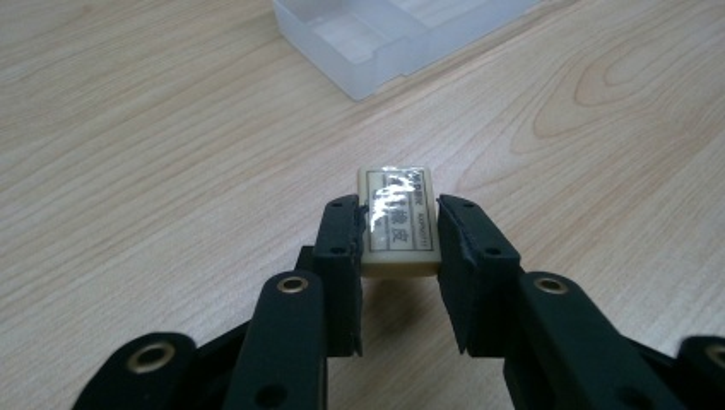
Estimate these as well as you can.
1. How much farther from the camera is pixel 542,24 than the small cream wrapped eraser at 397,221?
9.8cm
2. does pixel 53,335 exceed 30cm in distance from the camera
no
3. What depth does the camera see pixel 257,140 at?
15.7cm
